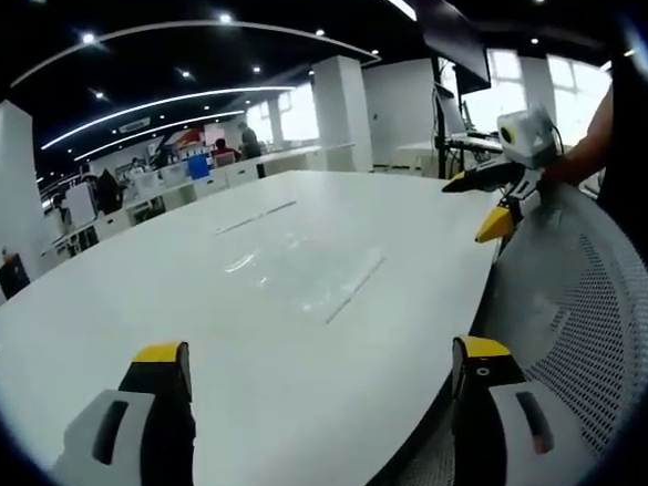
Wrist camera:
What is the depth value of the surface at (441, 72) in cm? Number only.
76.7
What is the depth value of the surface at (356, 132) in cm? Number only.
395.1
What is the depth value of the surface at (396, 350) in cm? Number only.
21.3
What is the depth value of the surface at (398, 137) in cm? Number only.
438.3
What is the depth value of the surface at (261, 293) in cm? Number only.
33.0
